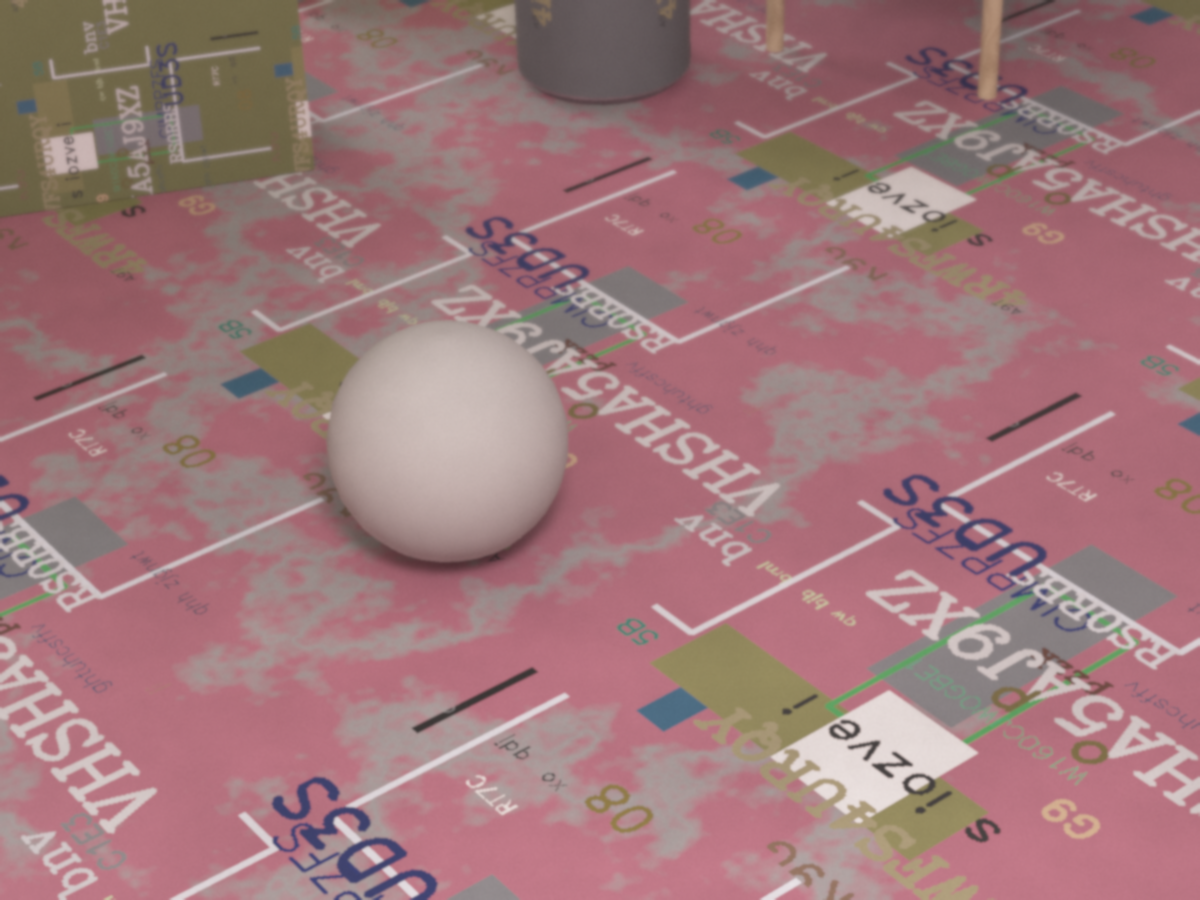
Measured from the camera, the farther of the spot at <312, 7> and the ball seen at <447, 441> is the spot at <312, 7>.
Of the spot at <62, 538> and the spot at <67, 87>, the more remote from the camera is the spot at <67, 87>.
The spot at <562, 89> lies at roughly 948 mm from the camera.
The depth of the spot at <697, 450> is 758 mm.
